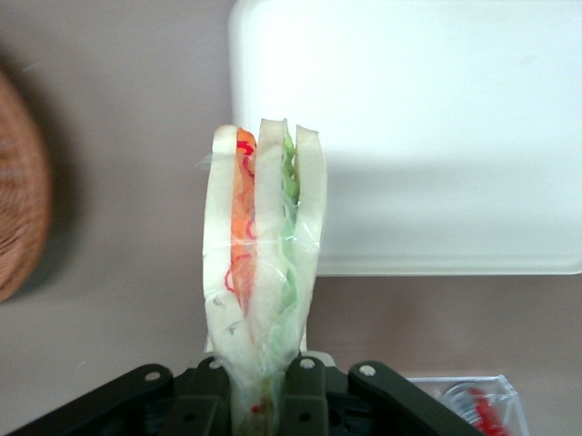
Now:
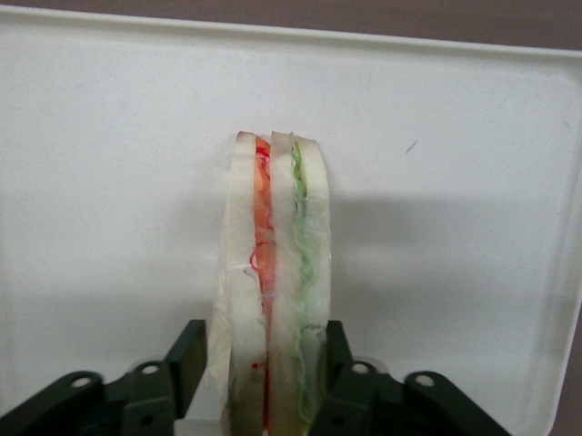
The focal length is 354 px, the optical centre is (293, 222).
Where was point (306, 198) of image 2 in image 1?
moved
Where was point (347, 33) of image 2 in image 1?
out of view
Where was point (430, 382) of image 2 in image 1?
on the gripper
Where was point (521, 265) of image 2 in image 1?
out of view
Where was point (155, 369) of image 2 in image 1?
on the gripper
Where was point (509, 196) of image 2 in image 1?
out of view
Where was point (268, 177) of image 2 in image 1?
moved
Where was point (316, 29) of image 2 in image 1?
out of view
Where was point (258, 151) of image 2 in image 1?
moved
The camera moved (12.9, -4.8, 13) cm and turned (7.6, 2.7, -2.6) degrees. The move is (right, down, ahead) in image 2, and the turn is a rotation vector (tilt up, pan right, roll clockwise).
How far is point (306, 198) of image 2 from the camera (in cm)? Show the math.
Same point in image 1: it moved, so can't triangulate
Depth ~ 15.1 cm
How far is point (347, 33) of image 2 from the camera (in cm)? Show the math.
Same point in image 1: out of view, so can't triangulate
Depth ~ 19.4 cm
